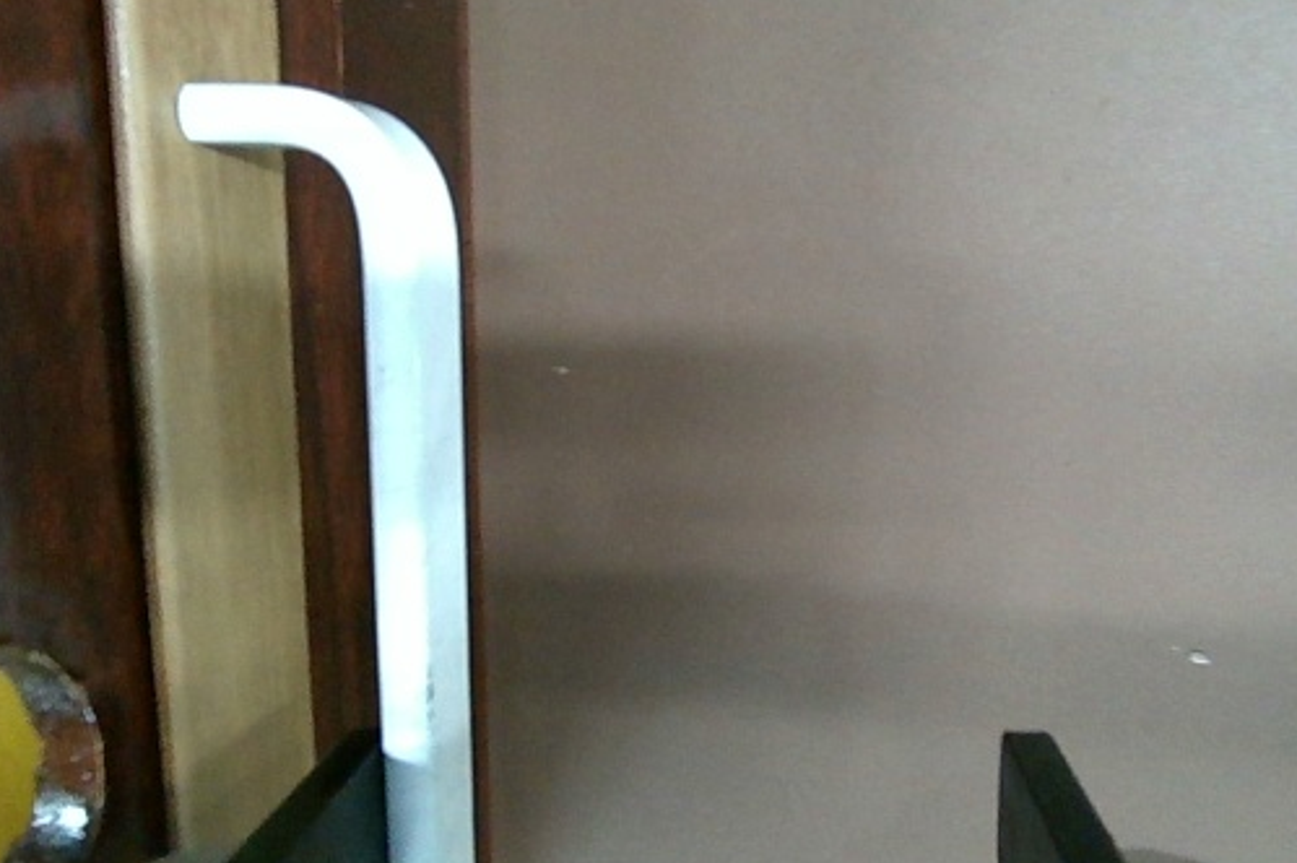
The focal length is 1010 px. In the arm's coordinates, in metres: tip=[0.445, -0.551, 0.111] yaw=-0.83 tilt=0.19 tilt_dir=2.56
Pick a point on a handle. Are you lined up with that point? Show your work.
Handle: at (422, 495)
Spot straight below the gripper: (811, 565)
Offset right in the picture ~ -0.029 m
Offset up in the picture ~ 0.055 m
Picture right, in the arm's axes = (cos(yaw), sin(yaw)) = (cos(-0.83), sin(-0.83)) = (0.675, -0.738)
Picture up, in the arm's axes = (-sin(yaw), cos(yaw)) = (0.738, 0.675)
Move = offset right * picture right + offset up * picture up = -0.029 * (0.675, -0.738) + 0.055 * (0.738, 0.675) = (0.021, 0.059) m
New position = tip + move = (0.445, -0.551) + (0.021, 0.059) = (0.466, -0.492) m
Length of the move = sqrt(0.021**2 + 0.059**2) = 0.063 m
Lined up (within 0.02 m)? 0.063 >= 0.02, so no
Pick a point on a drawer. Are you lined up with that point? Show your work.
Drawer: at (370, 27)
Spot straight below the gripper: (811, 565)
Offset right in the picture ~ -0.084 m
Offset up in the picture ~ 0.136 m
Picture right, in the arm's axes = (cos(yaw), sin(yaw)) = (cos(-0.83), sin(-0.83)) = (0.675, -0.738)
Picture up, in the arm's axes = (-sin(yaw), cos(yaw)) = (0.738, 0.675)
Move = offset right * picture right + offset up * picture up = -0.084 * (0.675, -0.738) + 0.136 * (0.738, 0.675) = (0.044, 0.154) m
New position = tip + move = (0.445, -0.551) + (0.044, 0.154) = (0.489, -0.397) m
Length of the move = sqrt(0.044**2 + 0.154**2) = 0.160 m
Lined up (within 0.02 m)? 0.160 >= 0.02, so no
